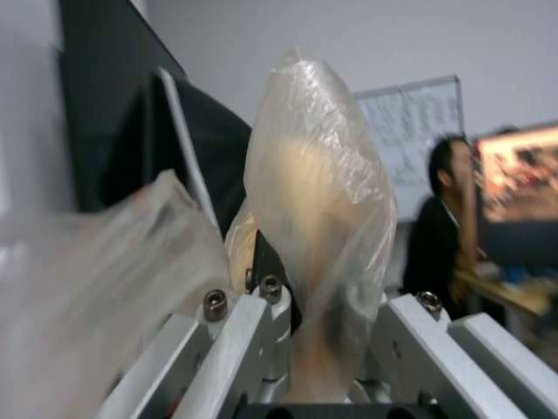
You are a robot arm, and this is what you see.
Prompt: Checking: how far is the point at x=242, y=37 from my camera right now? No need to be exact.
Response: 96in

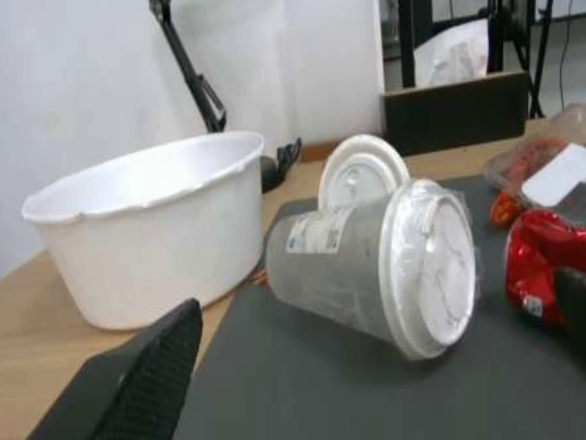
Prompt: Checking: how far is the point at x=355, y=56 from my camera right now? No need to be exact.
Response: 28in

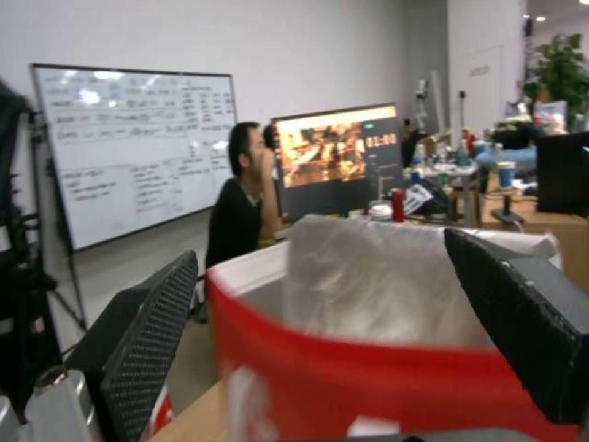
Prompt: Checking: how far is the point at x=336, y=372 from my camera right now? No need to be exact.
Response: 7in

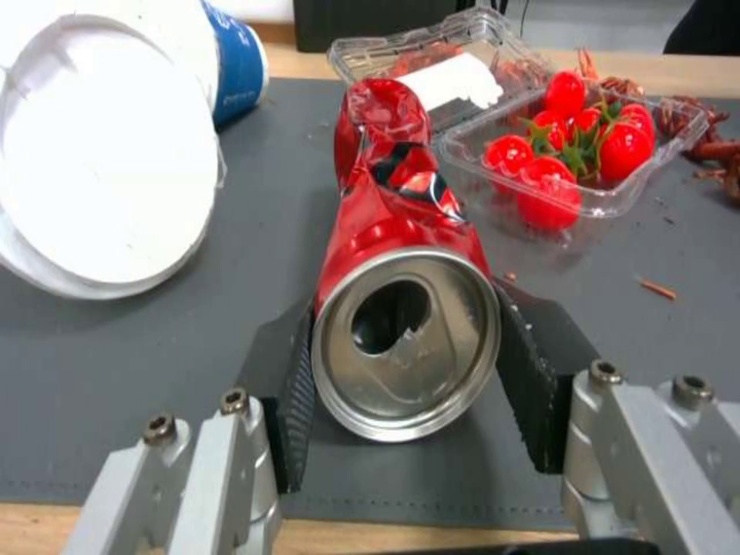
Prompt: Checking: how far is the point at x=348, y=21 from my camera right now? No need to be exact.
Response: 20in

